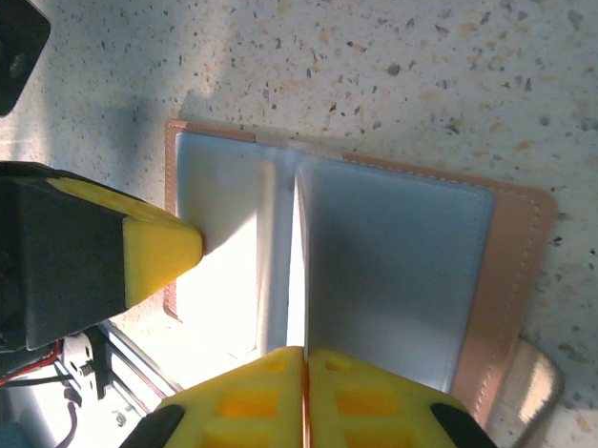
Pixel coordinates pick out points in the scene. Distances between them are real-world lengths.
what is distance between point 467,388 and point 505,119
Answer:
The distance is about 0.074 meters.
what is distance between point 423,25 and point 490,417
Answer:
The distance is about 0.112 meters.
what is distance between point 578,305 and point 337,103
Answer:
The distance is about 0.087 meters.
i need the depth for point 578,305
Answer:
I'd estimate 0.090 meters.
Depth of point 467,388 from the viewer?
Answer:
0.104 meters.
